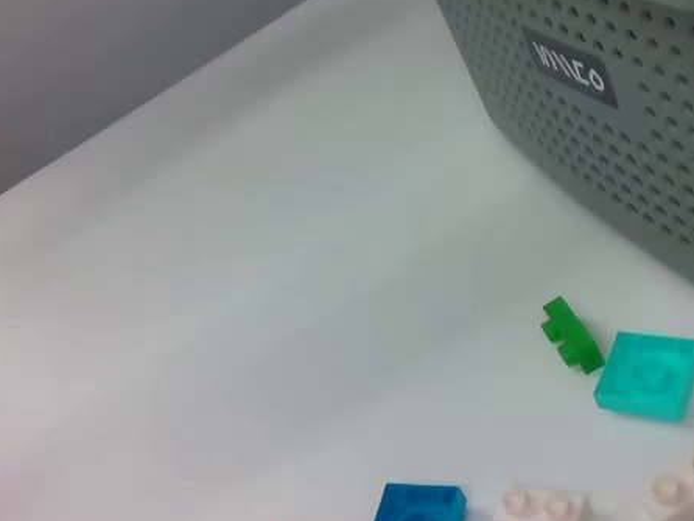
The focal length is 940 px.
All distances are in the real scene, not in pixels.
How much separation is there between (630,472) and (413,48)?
0.357 m

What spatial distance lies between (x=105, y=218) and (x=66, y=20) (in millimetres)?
254

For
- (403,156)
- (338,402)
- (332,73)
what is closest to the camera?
(338,402)

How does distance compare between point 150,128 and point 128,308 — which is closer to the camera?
point 128,308

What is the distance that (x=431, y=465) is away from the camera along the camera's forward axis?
380 mm

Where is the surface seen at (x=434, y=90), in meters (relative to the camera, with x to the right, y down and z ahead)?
(0.054, -0.104, 0.571)

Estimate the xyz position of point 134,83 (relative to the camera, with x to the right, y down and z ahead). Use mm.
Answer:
(-189, -158, 855)

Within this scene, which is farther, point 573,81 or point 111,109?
point 111,109

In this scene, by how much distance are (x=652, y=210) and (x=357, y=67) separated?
1.038 feet

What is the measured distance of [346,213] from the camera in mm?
524

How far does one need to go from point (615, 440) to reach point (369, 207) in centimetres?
21.3

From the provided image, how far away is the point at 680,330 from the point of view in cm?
37.1

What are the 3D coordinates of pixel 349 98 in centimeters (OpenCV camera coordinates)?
(0.2, -10.5, 61.0)

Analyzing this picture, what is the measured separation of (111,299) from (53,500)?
0.137 meters

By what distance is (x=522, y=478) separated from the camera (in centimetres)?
35.7

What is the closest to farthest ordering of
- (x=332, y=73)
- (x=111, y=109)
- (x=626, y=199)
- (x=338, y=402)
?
(x=626, y=199)
(x=338, y=402)
(x=332, y=73)
(x=111, y=109)

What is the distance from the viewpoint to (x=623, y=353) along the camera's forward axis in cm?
36.1

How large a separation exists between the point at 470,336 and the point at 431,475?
0.070m

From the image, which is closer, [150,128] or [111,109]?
[150,128]

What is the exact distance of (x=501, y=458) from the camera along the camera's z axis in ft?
1.205

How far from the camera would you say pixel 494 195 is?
479 mm

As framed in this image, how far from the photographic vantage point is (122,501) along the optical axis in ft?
1.463

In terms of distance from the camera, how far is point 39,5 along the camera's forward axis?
2.621ft
